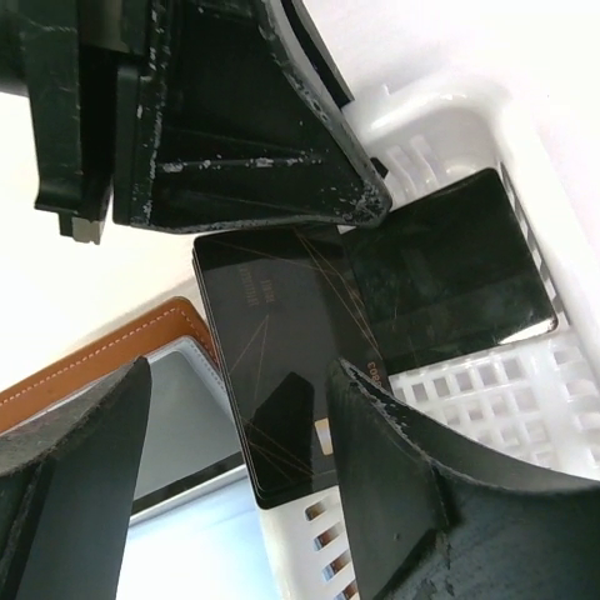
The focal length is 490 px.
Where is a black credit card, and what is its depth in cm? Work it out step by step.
Location: (281, 299)
Endpoints: (266, 228), (333, 483)
Size in pixels = sqrt((333 - 266)**2 + (483 - 228)**2) = 264 px
Real size ~ 8.1 cm
Depth = focal length * real size / size in pixels = 490 * 8.1 / 264 = 15.0 cm
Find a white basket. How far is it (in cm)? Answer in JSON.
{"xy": [554, 400], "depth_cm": 16.7}
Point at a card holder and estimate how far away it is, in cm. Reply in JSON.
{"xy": [173, 319], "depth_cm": 16.9}
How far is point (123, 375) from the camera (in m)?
0.124
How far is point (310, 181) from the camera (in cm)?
14.5
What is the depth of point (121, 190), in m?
0.129
